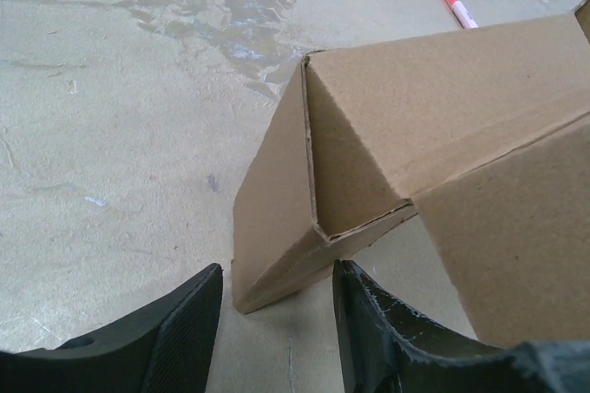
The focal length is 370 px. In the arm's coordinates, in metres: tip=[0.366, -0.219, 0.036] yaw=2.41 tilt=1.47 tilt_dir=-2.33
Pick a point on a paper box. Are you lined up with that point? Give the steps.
Paper box: pixel (458, 127)
Where the gripper would land, going straight down: (282, 266)
Gap right in the picture ≈ 0.039 m
Gap up in the picture ≈ 0.016 m
Picture right, in the arm's axes = (cos(yaw), sin(yaw)) = (cos(2.41), sin(2.41)) = (-0.744, 0.668)
Picture up, in the arm's axes = (-sin(yaw), cos(yaw)) = (-0.668, -0.744)
Move = gap right * picture right + gap up * picture up = 0.039 * (-0.744, 0.668) + 0.016 * (-0.668, -0.744) = (-0.040, 0.014) m
Goal = tip + move = (0.366, -0.219) + (-0.040, 0.014) = (0.326, -0.205) m
Length of the move = sqrt((-0.040)^2 + 0.014^2) = 0.042 m
Lined up (within 0.02 m)? 0.042 >= 0.02, so no
